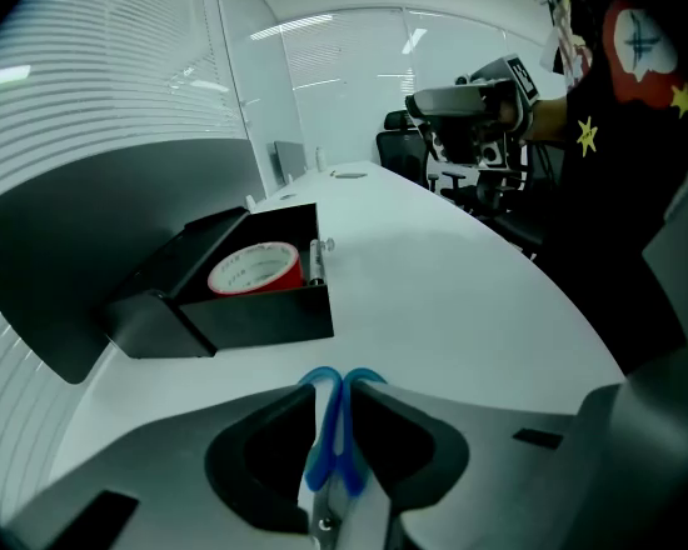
distance camera to the spot at (x=422, y=339)	14 cm
estimated depth of the spot at (x=332, y=294)	20 cm
dist the spot at (x=332, y=294) to the spot at (x=422, y=339)	10 cm
farther of the spot at (x=380, y=194) and the spot at (x=384, y=151)	the spot at (x=384, y=151)
camera depth of the spot at (x=392, y=341)	14 cm
